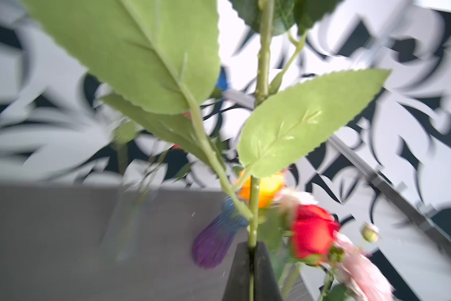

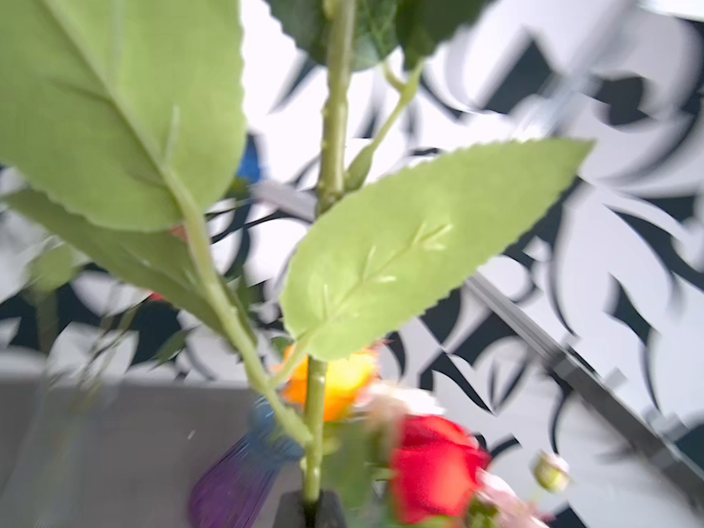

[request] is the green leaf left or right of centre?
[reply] right
